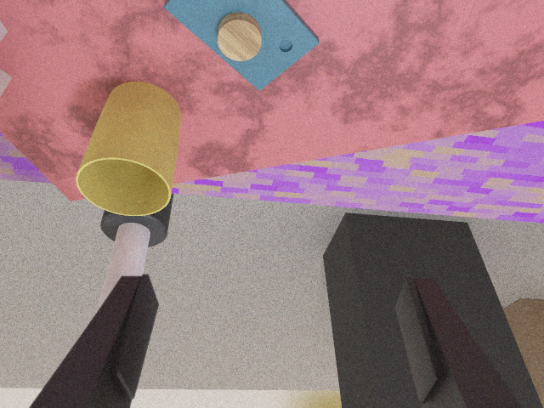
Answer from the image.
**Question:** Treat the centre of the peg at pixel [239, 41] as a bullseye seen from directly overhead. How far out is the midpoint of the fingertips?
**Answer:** 0.08 m

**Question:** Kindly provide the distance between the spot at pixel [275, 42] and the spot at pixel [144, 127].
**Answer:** 0.14 m

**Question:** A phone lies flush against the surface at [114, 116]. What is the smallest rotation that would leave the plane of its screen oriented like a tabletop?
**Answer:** 88 deg

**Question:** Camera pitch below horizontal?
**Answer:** 38 deg

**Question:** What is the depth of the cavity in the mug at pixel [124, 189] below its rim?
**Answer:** 0.10 m

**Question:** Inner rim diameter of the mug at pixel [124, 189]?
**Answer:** 0.08 m

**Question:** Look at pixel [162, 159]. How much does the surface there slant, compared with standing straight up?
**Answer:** 0 deg

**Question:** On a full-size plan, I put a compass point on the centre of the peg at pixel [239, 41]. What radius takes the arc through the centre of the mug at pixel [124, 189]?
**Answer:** 0.14 m

